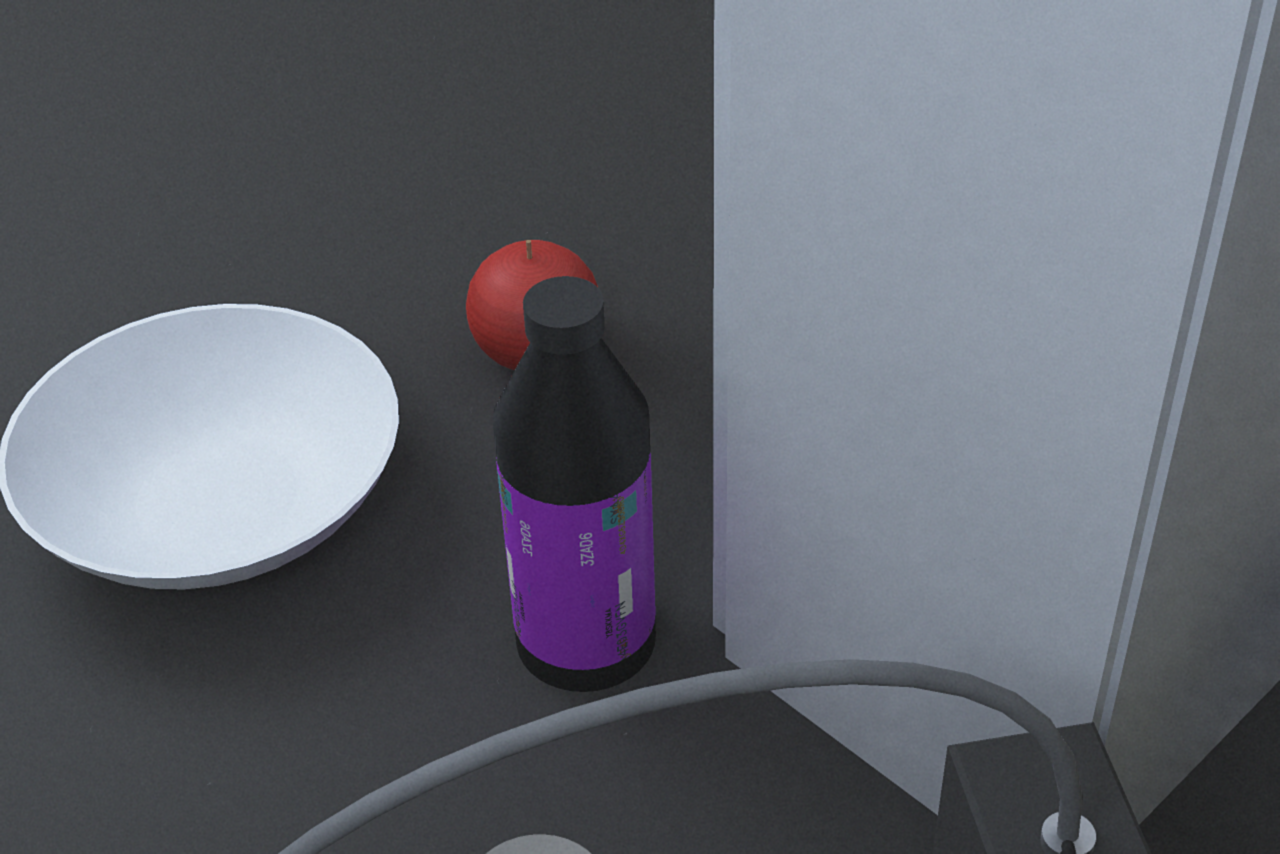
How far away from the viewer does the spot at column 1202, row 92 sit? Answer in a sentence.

I'd say 49.3 cm.

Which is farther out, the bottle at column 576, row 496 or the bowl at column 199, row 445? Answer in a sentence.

The bowl is the more distant one.

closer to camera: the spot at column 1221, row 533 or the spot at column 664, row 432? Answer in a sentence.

The spot at column 1221, row 533 is in front.

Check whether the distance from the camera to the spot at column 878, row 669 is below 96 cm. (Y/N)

Y

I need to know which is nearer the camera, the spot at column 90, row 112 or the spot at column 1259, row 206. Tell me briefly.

The spot at column 1259, row 206, it seems.

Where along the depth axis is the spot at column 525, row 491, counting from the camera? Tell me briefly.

Around 74.5 cm.

